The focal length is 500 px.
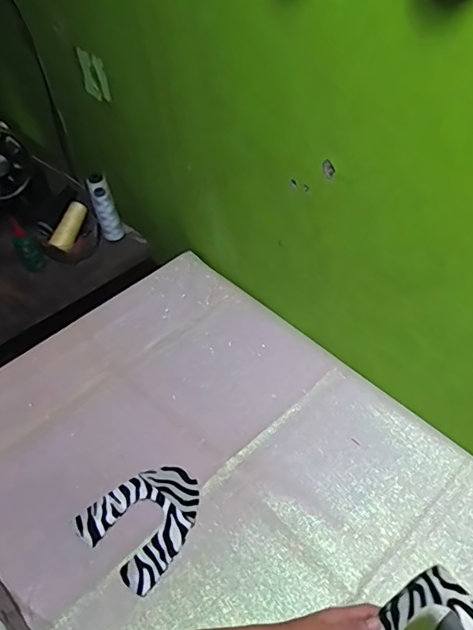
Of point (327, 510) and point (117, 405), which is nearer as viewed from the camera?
point (327, 510)

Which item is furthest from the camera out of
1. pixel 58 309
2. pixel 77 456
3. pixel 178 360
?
pixel 58 309

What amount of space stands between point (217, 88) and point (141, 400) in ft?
1.682

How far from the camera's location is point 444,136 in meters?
0.516

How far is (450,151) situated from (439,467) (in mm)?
446

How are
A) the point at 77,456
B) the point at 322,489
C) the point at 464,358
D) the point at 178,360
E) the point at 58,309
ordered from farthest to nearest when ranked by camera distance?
the point at 58,309
the point at 178,360
the point at 77,456
the point at 322,489
the point at 464,358

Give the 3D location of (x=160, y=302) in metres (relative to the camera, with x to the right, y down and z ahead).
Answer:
(-0.149, -0.021, 0.998)

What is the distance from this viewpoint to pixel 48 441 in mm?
820

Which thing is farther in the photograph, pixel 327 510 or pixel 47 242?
pixel 47 242

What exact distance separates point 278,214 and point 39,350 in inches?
19.92

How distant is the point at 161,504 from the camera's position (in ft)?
2.321

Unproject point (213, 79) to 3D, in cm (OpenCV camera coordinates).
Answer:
(-3.1, -34.1, 78.0)

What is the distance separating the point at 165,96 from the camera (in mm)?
874

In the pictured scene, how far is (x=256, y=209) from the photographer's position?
2.827 feet

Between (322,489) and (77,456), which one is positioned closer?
(322,489)

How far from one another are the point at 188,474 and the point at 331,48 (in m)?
0.580

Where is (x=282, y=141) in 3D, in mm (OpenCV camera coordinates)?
(64, -233, 709)

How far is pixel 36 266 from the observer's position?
109.9 cm

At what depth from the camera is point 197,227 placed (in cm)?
102.9

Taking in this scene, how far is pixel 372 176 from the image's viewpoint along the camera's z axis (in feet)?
1.946

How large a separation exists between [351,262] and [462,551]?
0.423 m

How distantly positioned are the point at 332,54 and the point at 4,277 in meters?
0.827

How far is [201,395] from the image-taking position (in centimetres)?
86.0
